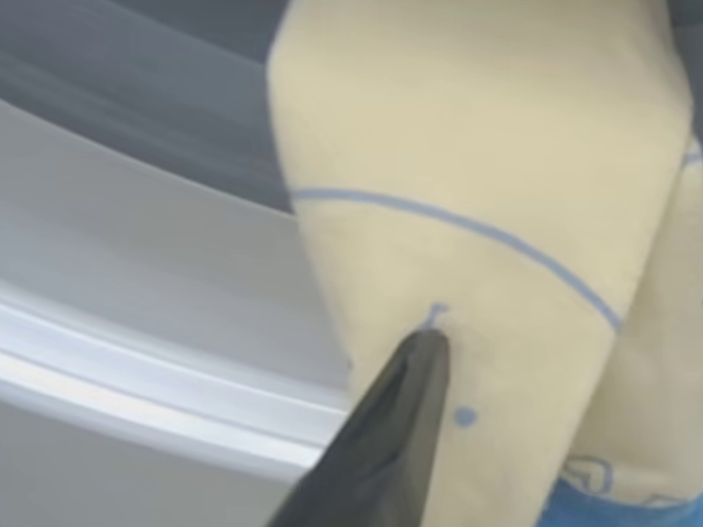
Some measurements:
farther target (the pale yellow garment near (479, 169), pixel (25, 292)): Pixel (25, 292).
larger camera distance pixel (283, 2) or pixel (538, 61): Pixel (283, 2).
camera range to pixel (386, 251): 0.113 m.
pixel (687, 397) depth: 0.111 m.
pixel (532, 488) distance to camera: 0.110 m.
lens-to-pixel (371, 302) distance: 0.113 m.
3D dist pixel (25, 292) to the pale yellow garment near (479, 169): 0.136 m.
